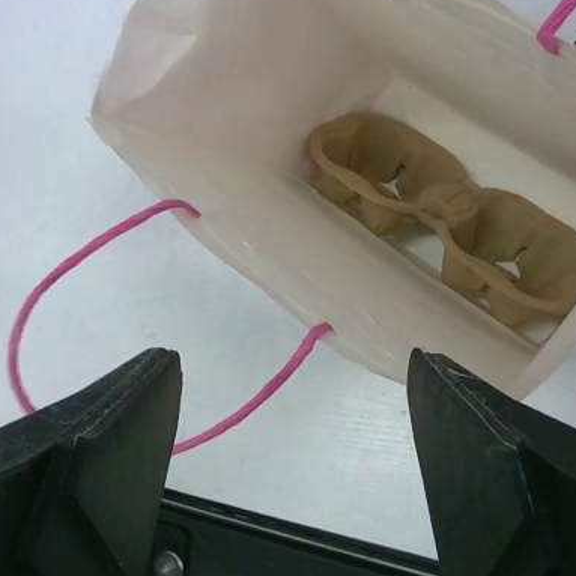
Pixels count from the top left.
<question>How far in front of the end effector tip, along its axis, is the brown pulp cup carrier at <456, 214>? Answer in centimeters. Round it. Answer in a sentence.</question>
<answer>In the pointing direction, the distance still to close between the jaws and the brown pulp cup carrier at <456, 214> is 20 centimeters.</answer>
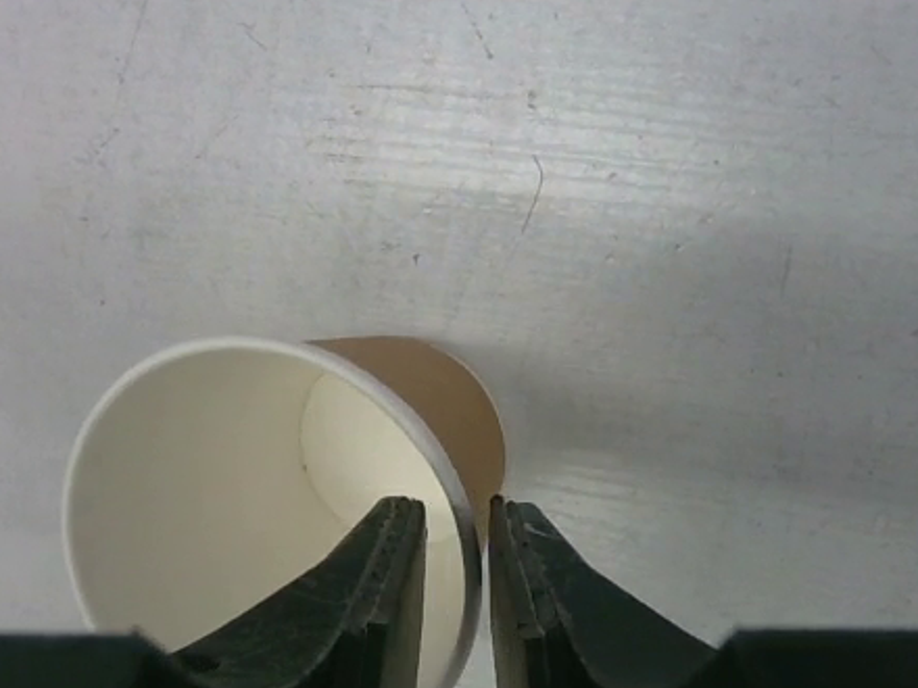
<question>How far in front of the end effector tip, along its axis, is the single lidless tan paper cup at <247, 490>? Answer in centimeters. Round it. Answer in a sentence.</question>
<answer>In the pointing direction, the distance still to close between the jaws and the single lidless tan paper cup at <247, 490> is 3 centimeters.</answer>
